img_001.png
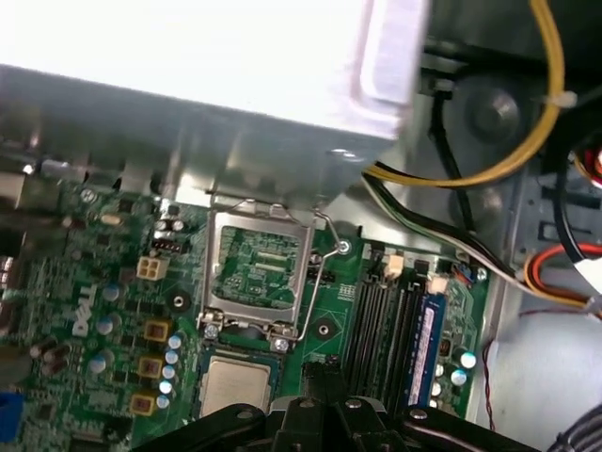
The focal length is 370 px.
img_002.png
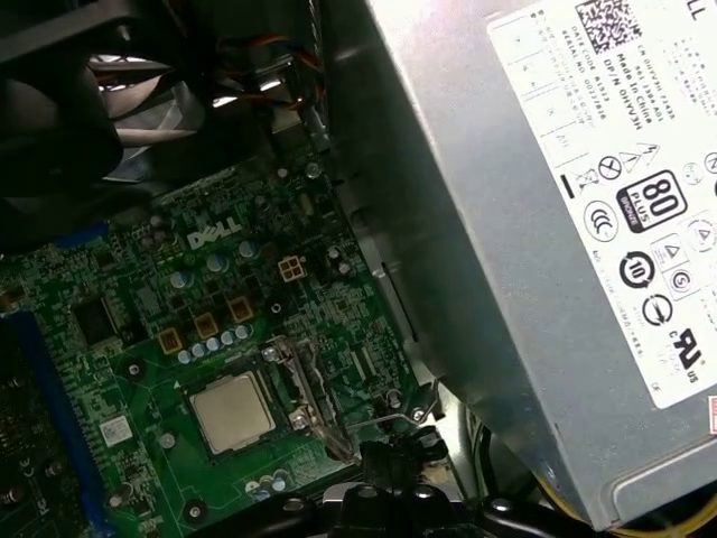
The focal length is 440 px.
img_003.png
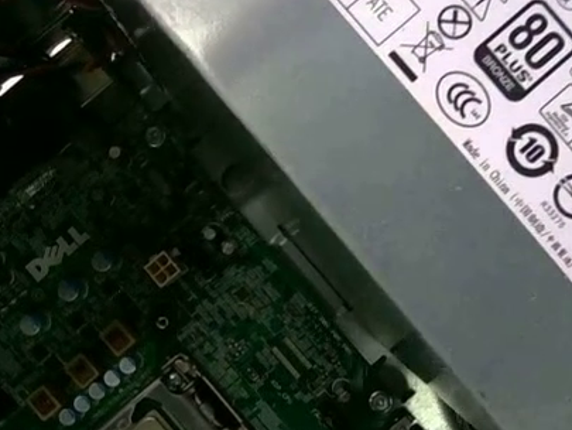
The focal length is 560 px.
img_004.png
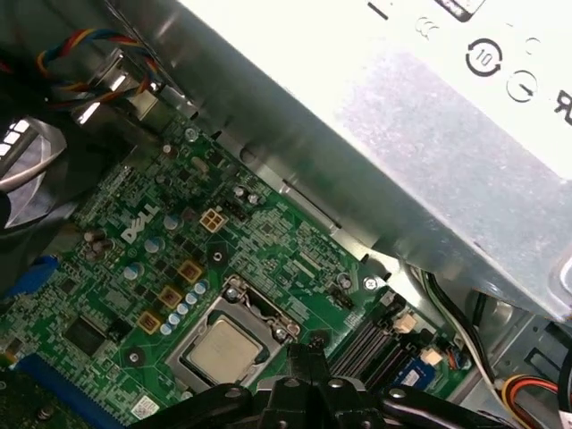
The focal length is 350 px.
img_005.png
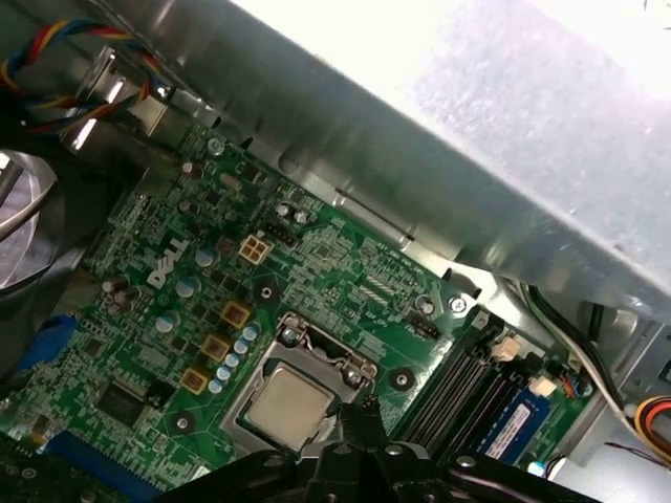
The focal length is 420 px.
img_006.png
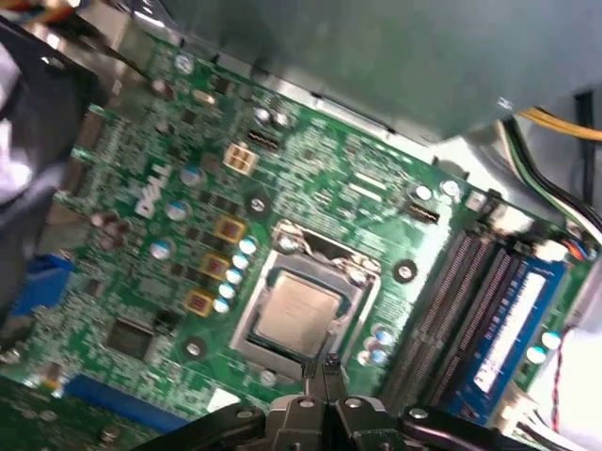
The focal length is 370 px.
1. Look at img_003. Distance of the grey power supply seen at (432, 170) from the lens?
Approx. 2.9 inches
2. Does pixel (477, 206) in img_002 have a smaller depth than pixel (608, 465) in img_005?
Yes
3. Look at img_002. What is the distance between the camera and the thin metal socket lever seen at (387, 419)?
Approx. 8.6 inches
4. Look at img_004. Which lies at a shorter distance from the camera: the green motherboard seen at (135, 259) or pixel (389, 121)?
Pixel (389, 121)
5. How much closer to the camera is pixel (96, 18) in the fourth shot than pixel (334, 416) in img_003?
3.3 inches
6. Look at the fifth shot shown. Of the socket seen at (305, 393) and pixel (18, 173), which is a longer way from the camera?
The socket seen at (305, 393)
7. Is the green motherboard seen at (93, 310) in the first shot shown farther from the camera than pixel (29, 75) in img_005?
Yes
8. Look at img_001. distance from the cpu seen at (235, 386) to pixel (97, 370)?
Approx. 2.7 inches
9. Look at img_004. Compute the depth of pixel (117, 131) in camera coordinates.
Approx. 6.7 inches
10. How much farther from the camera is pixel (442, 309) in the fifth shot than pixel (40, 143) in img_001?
2.3 inches
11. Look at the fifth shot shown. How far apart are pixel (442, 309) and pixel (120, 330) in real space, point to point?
Approx. 6.0 inches
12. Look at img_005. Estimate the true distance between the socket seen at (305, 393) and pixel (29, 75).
Approx. 6.1 inches
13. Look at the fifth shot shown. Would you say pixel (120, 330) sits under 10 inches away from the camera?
Yes
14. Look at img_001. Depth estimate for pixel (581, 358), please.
Approx. 8.1 inches
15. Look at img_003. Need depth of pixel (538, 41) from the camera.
Approx. 2.9 inches
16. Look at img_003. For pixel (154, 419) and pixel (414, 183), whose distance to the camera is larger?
Pixel (154, 419)
